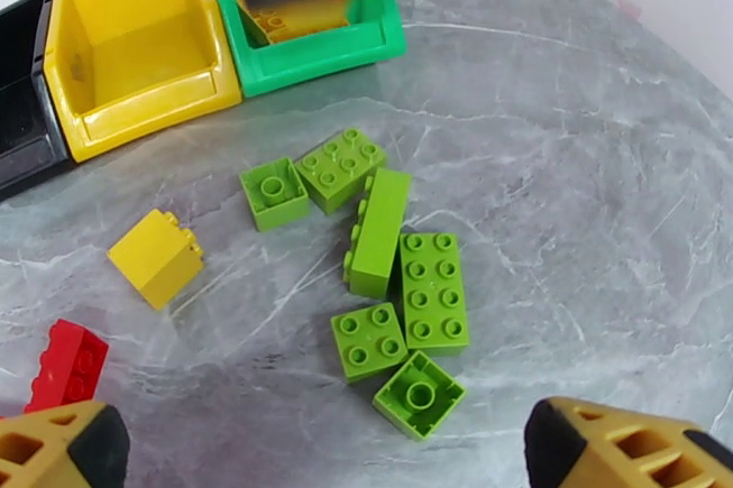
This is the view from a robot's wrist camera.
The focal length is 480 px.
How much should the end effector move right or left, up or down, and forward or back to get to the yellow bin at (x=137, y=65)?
The fingertips need to go 16.0 cm left, 1.8 cm up and 31.6 cm forward.

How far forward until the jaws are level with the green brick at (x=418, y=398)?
About 8.3 cm along the axis.

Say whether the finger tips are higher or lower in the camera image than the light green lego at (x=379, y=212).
In the camera image, the finger tips appear lower than the light green lego at (x=379, y=212).

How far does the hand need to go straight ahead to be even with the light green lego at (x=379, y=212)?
15.6 cm more.

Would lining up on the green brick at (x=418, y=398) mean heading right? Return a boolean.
true

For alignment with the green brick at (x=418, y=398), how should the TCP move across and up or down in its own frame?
The alignment correction needed for the green brick at (x=418, y=398) in the tool frame is 4.1 cm right and 9.5 cm down.

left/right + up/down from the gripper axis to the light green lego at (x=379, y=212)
The sideways and vertical offset from the gripper's axis to the light green lego at (x=379, y=212) is 2.5 cm right and 3.4 cm down.

